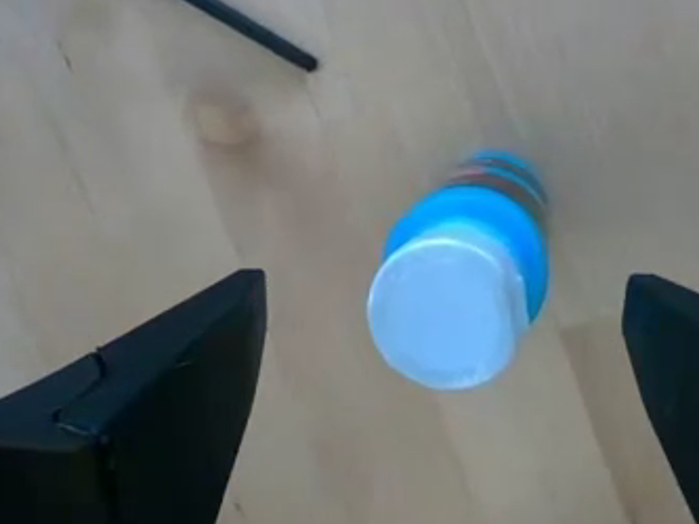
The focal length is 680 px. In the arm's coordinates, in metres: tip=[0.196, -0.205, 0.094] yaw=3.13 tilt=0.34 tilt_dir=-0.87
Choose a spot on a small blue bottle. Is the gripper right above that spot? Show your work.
Small blue bottle: pixel (460, 281)
Spot straight below the gripper: (447, 291)
Error right in the image: about 0.002 m
Error up in the image: about 0.001 m
Image right, in the arm's axes = (cos(yaw), sin(yaw)) = (cos(3.13), sin(3.13)) = (-1.000, 0.012)
Image up, in the arm's axes = (-sin(yaw), cos(yaw)) = (-0.012, -1.000)
Move = error right * image right + error up * image up = 0.002 * (-1.000, 0.012) + 0.001 * (-0.012, -1.000) = (-0.002, -0.001) m
New position = tip + move = (0.196, -0.205) + (-0.002, -0.001) = (0.194, -0.206) m
Length of the move = sqrt((-0.002)^2 + (-0.001)^2) = 0.002 m
Lined up (within 0.02 m)? 0.002 < 0.02, so yes
